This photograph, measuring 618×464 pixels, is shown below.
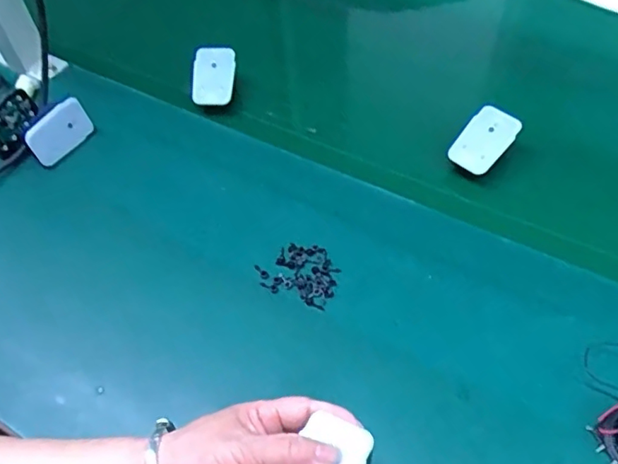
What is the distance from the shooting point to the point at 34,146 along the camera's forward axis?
56.0 cm

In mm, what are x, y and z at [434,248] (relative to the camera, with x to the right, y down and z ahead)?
(111, 15, 502)

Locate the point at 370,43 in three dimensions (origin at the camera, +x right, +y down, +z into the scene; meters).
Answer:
(0.137, -0.420, 1.265)

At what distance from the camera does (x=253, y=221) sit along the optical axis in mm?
543

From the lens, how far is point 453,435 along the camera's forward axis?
420 millimetres

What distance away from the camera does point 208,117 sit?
0.626m

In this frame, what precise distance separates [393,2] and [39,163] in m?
0.830

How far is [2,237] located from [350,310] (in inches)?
13.74

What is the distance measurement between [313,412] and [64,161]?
39.3 cm

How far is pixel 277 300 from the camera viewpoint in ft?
1.601

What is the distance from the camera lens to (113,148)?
23.97 inches

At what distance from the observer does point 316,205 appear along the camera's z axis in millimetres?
532

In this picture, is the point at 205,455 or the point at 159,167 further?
the point at 159,167

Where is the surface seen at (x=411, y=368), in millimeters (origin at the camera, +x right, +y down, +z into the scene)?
(81, 108, 449)

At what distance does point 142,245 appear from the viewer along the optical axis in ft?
1.881

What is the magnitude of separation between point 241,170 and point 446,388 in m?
0.297

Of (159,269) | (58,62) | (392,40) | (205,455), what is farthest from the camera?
(392,40)

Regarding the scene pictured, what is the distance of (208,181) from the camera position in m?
0.596

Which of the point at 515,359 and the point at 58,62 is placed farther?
the point at 58,62

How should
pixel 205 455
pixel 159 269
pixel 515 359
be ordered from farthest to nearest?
pixel 159 269, pixel 515 359, pixel 205 455

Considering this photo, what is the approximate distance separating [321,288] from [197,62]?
0.965 ft

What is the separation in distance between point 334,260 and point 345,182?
0.084m

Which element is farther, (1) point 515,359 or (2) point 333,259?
(2) point 333,259
